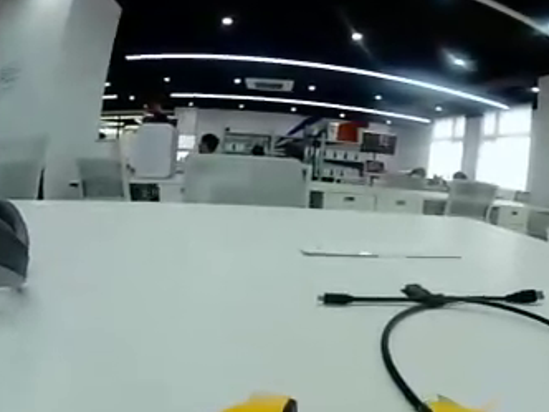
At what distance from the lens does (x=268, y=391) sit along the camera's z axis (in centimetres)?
20.3

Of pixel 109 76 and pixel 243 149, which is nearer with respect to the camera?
pixel 109 76

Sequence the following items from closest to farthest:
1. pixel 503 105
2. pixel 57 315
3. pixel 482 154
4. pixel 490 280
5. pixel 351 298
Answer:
pixel 57 315 → pixel 351 298 → pixel 490 280 → pixel 503 105 → pixel 482 154

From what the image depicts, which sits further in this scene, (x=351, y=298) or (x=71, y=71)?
(x=71, y=71)

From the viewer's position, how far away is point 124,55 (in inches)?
197.35

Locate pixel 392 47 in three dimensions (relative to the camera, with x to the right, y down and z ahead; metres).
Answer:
(1.567, -2.297, 4.390)

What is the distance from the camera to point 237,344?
0.263 meters

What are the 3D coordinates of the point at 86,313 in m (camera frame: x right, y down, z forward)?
(-0.188, 0.097, 0.293)

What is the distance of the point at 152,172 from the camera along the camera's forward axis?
8.118 ft

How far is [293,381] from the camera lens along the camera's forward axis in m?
0.215

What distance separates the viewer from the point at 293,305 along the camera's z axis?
351 mm

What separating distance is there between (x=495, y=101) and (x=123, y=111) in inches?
271.23

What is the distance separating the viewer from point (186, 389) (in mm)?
199

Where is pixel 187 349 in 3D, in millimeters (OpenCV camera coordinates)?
(-72, 109, 251)

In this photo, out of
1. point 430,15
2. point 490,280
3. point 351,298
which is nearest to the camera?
point 351,298

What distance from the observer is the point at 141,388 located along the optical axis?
195 mm

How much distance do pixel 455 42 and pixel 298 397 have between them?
4.811 m

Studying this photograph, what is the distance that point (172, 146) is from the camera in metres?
2.545

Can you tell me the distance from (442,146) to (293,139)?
278.3 centimetres

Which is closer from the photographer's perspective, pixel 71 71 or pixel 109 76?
pixel 71 71

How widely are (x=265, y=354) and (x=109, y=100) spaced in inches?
279.33

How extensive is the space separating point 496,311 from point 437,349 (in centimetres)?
13.4

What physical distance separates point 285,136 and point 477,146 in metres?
3.702
